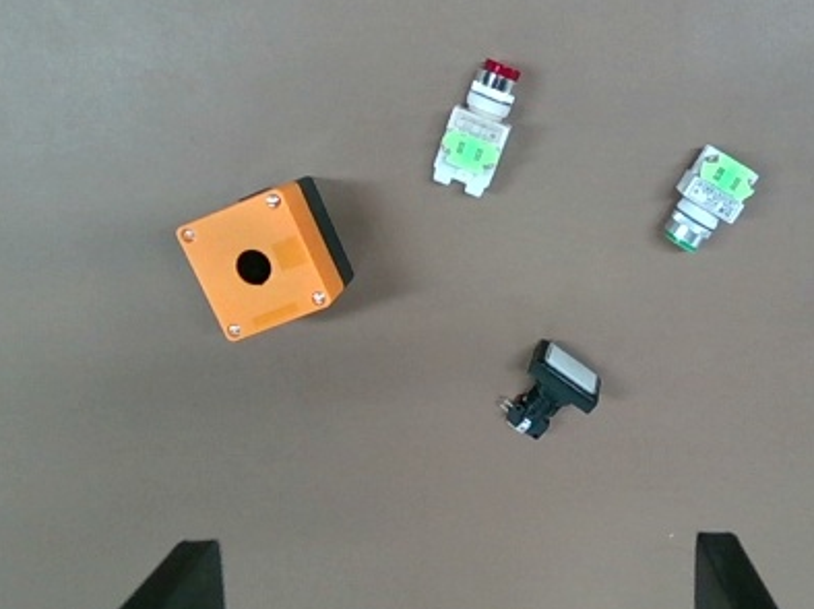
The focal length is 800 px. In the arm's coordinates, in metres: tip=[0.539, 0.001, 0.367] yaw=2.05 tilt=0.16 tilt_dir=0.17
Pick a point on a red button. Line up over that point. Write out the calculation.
Red button: pixel (472, 131)
Spot straight below the gripper: (526, 211)
Error right in the image ≈ -0.031 m
Error up in the image ≈ 0.055 m
Image right, in the arm's axes = (cos(yaw), sin(yaw)) = (cos(2.05), sin(2.05)) = (-0.461, 0.887)
Image up, in the arm's axes = (-sin(yaw), cos(yaw)) = (-0.887, -0.461)
Move = error right × image right + error up × image up = -0.031 × (-0.461, 0.887) + 0.055 × (-0.887, -0.461) = (-0.034, -0.053) m
Goal = tip + move = (0.539, 0.001) + (-0.034, -0.053) = (0.505, -0.052) m
Length of the move = √((-0.034)² + (-0.053)²) = 0.063 m
Lined up already (within 0.02 m)? 0.063 ≥ 0.02, so no
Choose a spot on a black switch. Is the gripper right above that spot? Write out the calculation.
Black switch: pixel (548, 387)
Spot straight below the gripper: (526, 211)
Error right in the image ≈ 0.013 m
Error up in the image ≈ -0.112 m
Image right, in the arm's axes = (cos(yaw), sin(yaw)) = (cos(2.05), sin(2.05)) = (-0.461, 0.887)
Image up, in the arm's axes = (-sin(yaw), cos(yaw)) = (-0.887, -0.461)
Move = error right × image right + error up × image up = 0.013 × (-0.461, 0.887) + (-0.112) × (-0.887, -0.461) = (0.093, 0.063) m
Goal = tip + move = (0.539, 0.001) + (0.093, 0.063) = (0.632, 0.064) m
Length of the move = √(0.093² + 0.063²) = 0.112 m
Lined up (within 0.02 m)? 0.112 ≥ 0.02, so no
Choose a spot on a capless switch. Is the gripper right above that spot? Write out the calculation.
Capless switch: pixel (711, 195)
Spot straight below the gripper: (526, 211)
Error right in the image ≈ 0.116 m
Error up in the image ≈ 0.013 m
Image right, in the arm's axes = (cos(yaw), sin(yaw)) = (cos(2.05), sin(2.05)) = (-0.461, 0.887)
Image up, in the arm's axes = (-sin(yaw), cos(yaw)) = (-0.887, -0.461)
Move = error right × image right + error up × image up = 0.116 × (-0.461, 0.887) + 0.013 × (-0.887, -0.461) = (-0.065, 0.097) m
Goal = tip + move = (0.539, 0.001) + (-0.065, 0.097) = (0.474, 0.098) m
Length of the move = √((-0.065)² + 0.097²) = 0.117 m
Lined up (within 0.02 m)? 0.117 ≥ 0.02, so no
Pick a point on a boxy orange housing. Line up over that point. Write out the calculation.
Boxy orange housing: pixel (267, 259)
Spot straight below the gripper: (526, 211)
Error right in the image ≈ -0.159 m
Error up in the image ≈ -0.019 m
Image right, in the arm's axes = (cos(yaw), sin(yaw)) = (cos(2.05), sin(2.05)) = (-0.461, 0.887)
Image up, in the arm's axes = (-sin(yaw), cos(yaw)) = (-0.887, -0.461)
Move = error right × image right + error up × image up = -0.159 × (-0.461, 0.887) + (-0.019) × (-0.887, -0.461) = (0.090, -0.132) m
Goal = tip + move = (0.539, 0.001) + (0.090, -0.132) = (0.629, -0.131) m
Length of the move = √(0.090² + (-0.132)²) = 0.160 m
Lined up already (within 0.02 m)? 0.160 ≥ 0.02, so no
